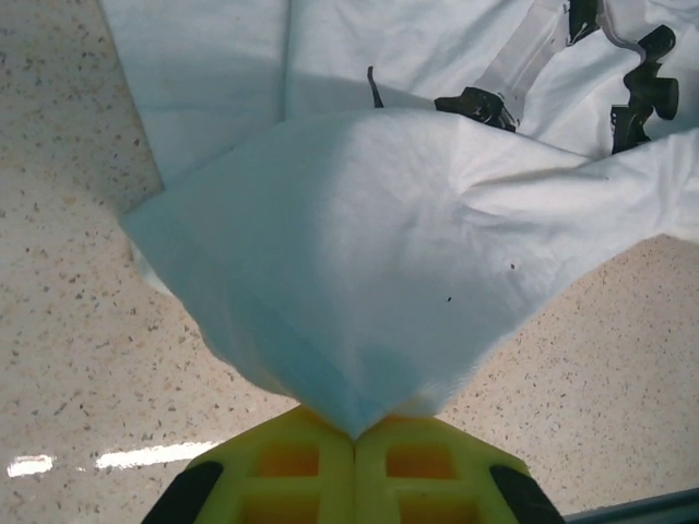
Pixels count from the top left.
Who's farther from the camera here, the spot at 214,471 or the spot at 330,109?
The spot at 330,109, I'd say.
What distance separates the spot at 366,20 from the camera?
271mm, roughly.
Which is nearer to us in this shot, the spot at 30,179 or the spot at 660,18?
Pretty sure it's the spot at 30,179.
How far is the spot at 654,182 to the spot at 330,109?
It's about 274mm.
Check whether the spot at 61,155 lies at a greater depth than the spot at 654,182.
no
